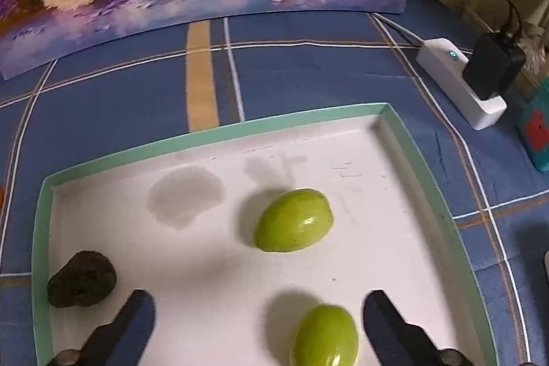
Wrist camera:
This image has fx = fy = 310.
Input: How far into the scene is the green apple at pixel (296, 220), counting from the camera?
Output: Around 18.5cm.
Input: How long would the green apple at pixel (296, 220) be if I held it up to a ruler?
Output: Around 4.9cm.
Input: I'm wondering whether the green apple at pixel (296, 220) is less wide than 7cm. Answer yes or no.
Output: Yes.
